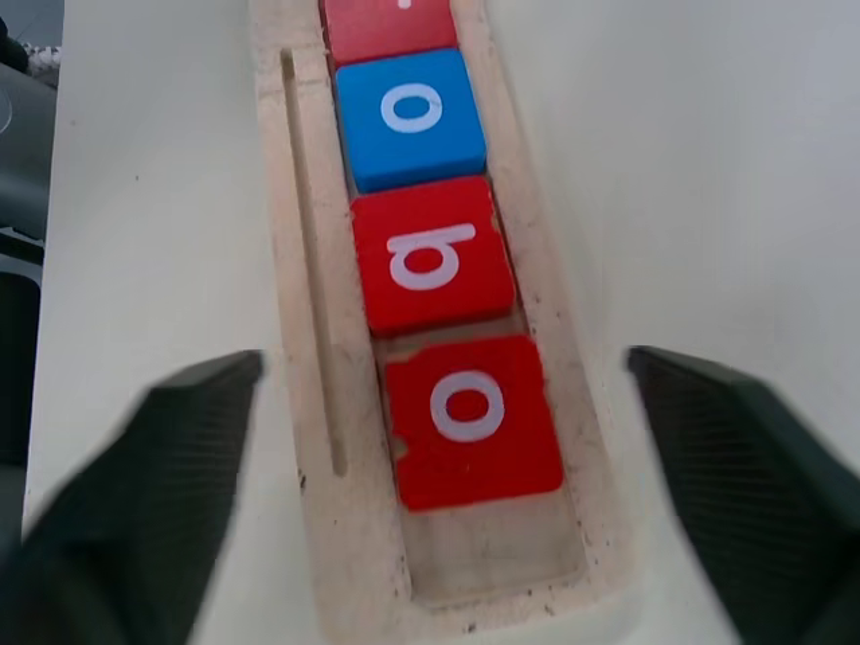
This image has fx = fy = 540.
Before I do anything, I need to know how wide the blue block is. ~3.0 centimetres
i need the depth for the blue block ~11.8 centimetres
